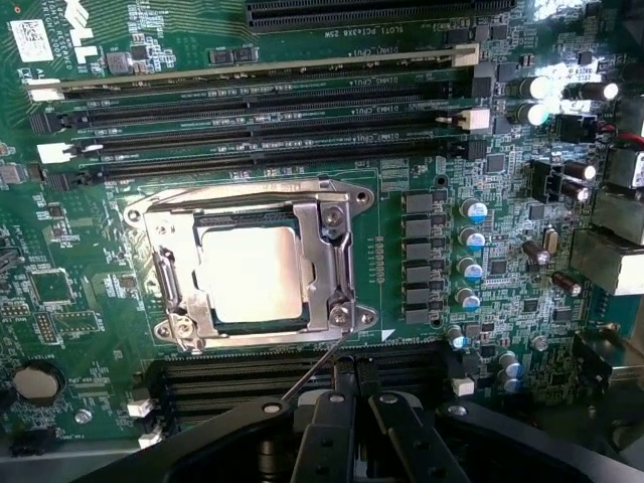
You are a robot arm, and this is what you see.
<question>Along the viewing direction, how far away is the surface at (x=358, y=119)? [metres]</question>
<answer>0.148 metres</answer>
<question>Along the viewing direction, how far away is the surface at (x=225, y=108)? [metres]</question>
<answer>0.146 metres</answer>
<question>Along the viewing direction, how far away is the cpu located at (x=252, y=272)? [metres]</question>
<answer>0.164 metres</answer>
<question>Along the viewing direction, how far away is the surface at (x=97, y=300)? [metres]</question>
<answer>0.177 metres</answer>
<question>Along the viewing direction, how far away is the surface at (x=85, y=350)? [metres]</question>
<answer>0.186 metres</answer>
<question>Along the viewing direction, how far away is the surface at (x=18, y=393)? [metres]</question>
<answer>0.195 metres</answer>
